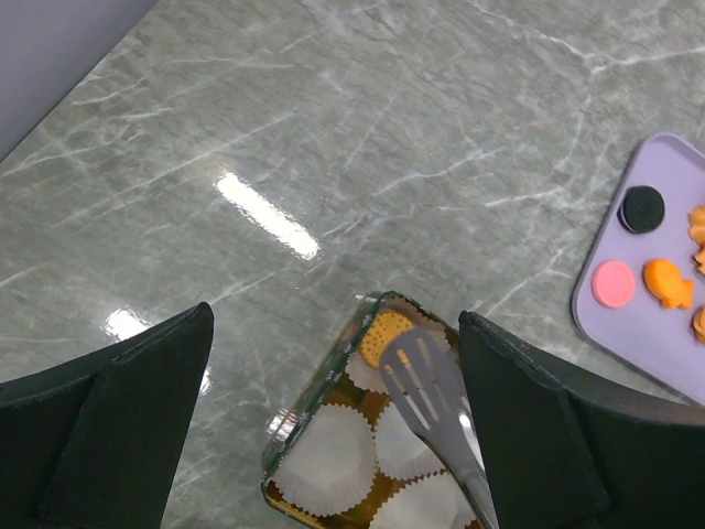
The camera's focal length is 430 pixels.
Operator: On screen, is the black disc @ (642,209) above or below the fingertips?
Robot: Above.
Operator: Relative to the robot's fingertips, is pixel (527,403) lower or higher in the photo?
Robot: Lower.
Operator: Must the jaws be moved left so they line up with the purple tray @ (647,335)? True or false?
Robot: False.
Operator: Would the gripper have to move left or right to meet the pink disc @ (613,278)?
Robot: right
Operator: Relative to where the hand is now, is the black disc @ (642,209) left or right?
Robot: right
